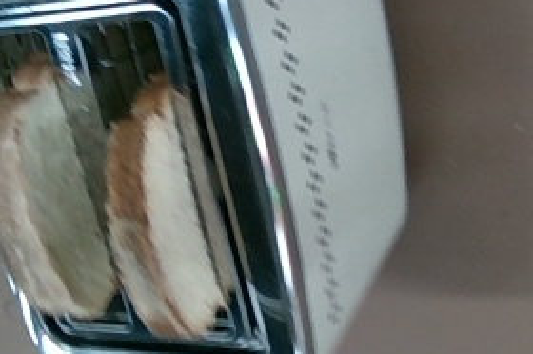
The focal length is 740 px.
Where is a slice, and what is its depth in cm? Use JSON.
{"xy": [39, 208], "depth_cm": 27.3}
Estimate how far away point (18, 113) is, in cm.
27.1
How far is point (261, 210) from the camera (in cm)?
28.8
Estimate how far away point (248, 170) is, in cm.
28.2
